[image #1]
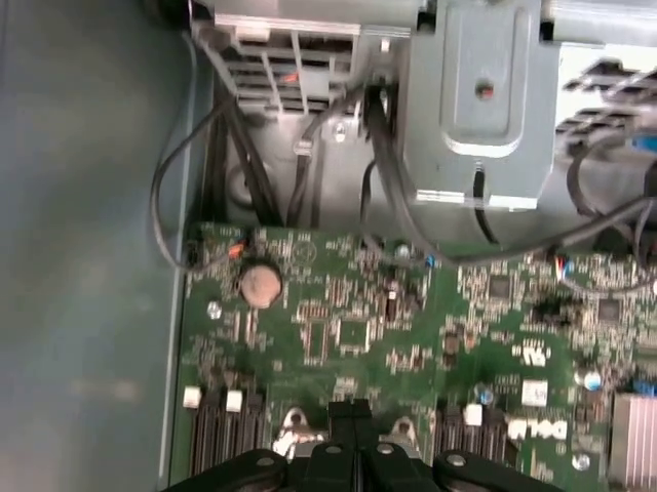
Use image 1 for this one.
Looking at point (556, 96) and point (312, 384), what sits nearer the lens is point (556, 96).
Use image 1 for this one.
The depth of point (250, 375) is 8 inches.
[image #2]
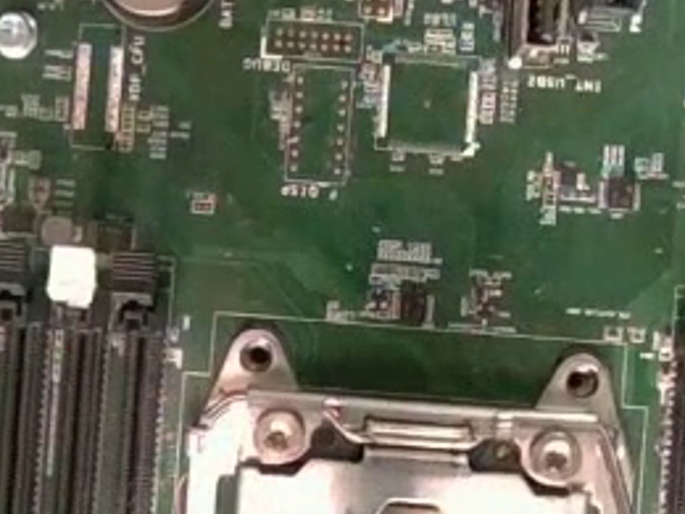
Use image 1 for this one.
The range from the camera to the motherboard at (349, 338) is 8 inches.
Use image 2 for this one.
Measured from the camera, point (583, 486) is 7 inches away.
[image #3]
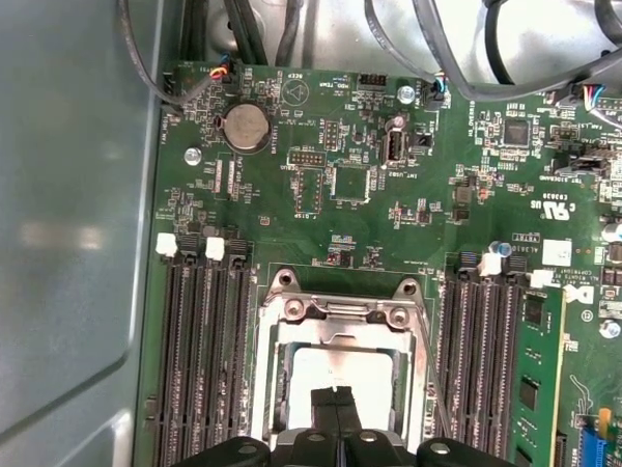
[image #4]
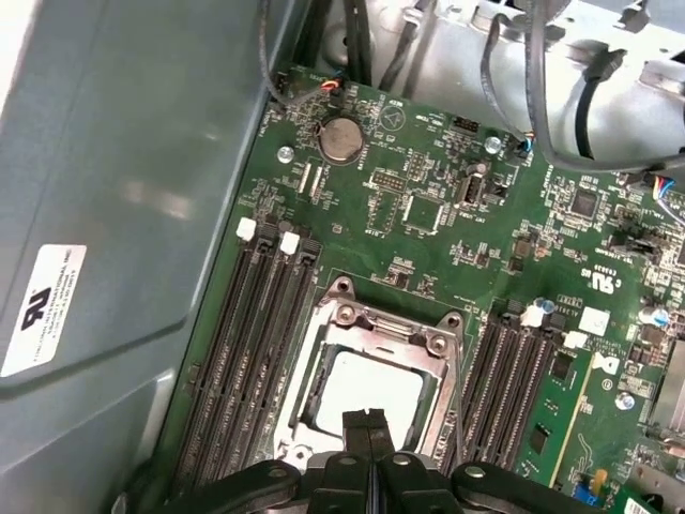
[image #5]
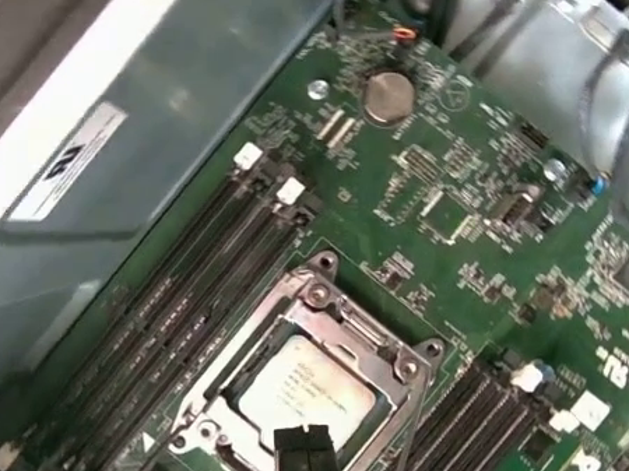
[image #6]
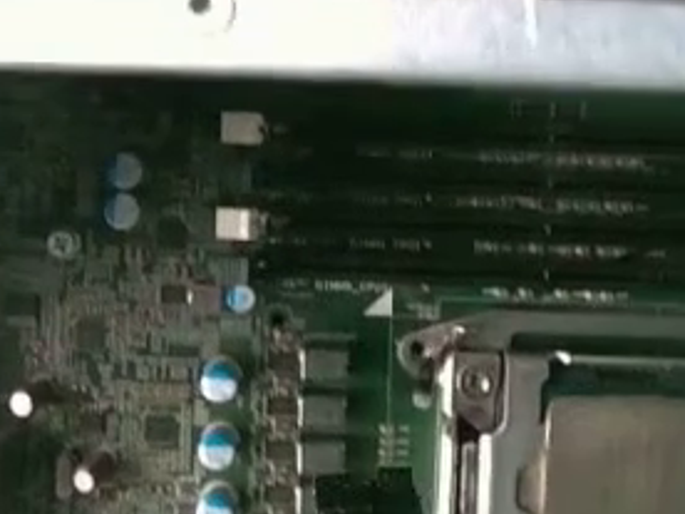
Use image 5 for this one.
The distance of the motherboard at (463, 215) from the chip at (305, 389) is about 4 inches.
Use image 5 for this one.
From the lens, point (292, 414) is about 9 inches away.
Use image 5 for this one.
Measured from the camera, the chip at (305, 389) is 9 inches away.
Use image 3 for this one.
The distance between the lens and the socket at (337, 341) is 7 inches.
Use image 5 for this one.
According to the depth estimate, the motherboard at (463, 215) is 9 inches from the camera.
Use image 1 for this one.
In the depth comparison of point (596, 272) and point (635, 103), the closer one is point (635, 103).
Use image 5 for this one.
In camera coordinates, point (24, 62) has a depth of 3 inches.
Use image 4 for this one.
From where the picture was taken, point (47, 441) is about 4 inches away.
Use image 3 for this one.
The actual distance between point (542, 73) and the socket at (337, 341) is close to 6 inches.
